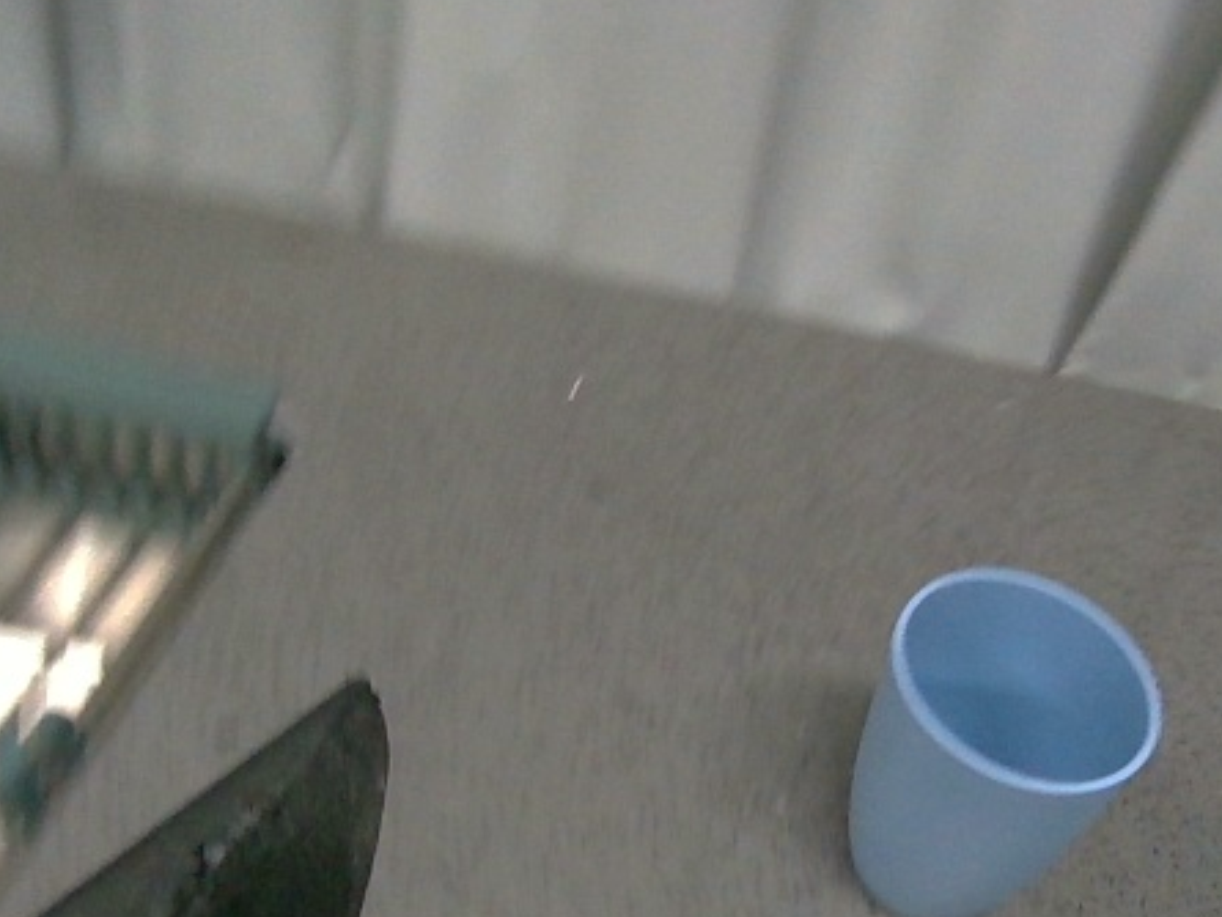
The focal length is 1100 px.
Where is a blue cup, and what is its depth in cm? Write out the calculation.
Pixel: (1017, 701)
Endpoints: (855, 867), (1097, 609)
Apparent size = √((1097 - 855)² + (867 - 609)²) = 354 px
Real size ≈ 11.5 cm
Depth = focal length × real size / apparent size = 1100 × 11.5 / 354 = 35.7 cm
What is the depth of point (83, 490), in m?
0.494
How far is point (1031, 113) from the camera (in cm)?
54.1
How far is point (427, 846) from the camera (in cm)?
35.5
